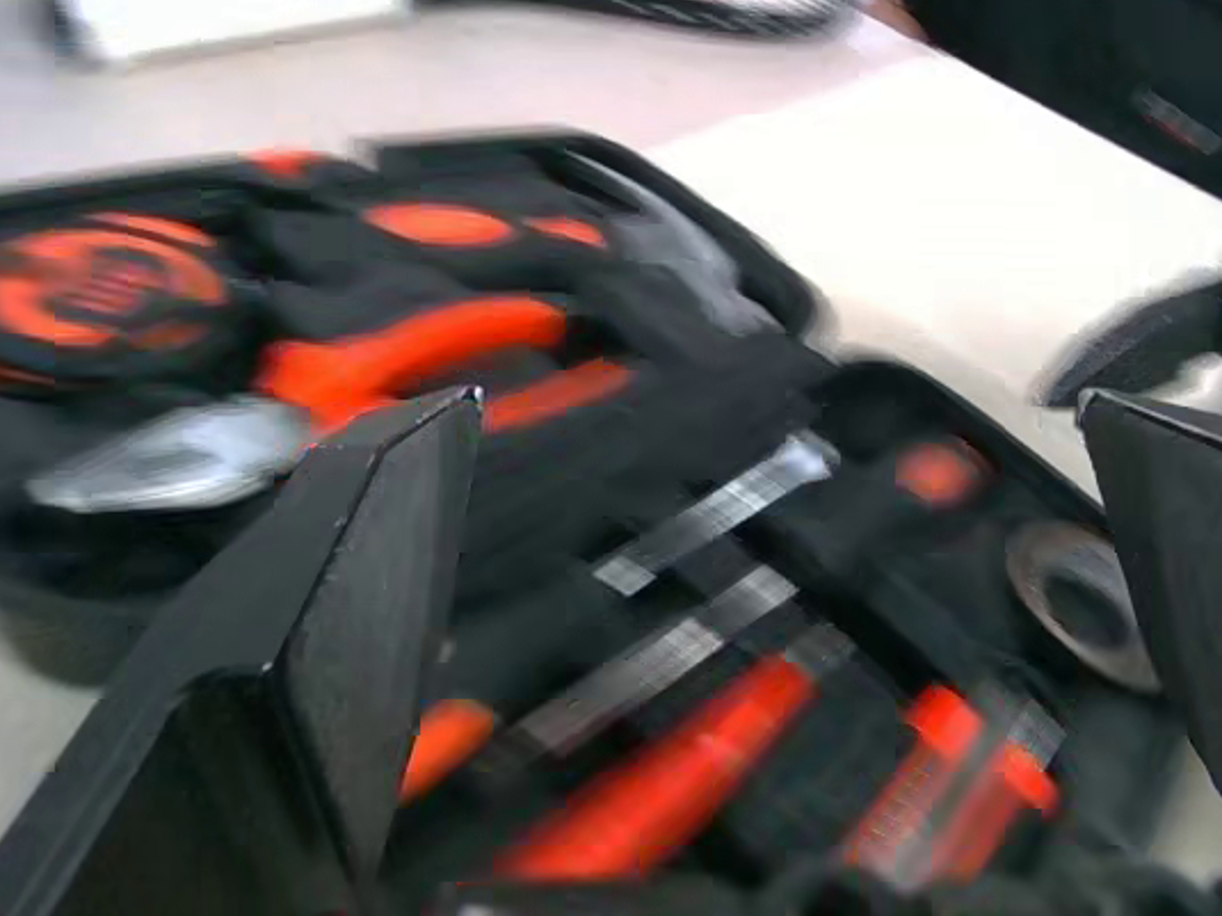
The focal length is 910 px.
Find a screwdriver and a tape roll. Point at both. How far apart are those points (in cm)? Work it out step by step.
Screwdriver: at (649, 805), depth ≈ 16.6 cm
Tape roll: at (1065, 574), depth ≈ 25.6 cm
Difference in the image plane ≈ 11.4 cm
Depth difference = 25.6 − 16.6 = 9.0 cm
Distance = √(difference in the image plane² + depth difference²) = √(11.4² + 9.0²) = 14.5 cm
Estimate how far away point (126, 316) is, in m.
0.202
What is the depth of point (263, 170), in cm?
26.2
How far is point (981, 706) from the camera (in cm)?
21.2
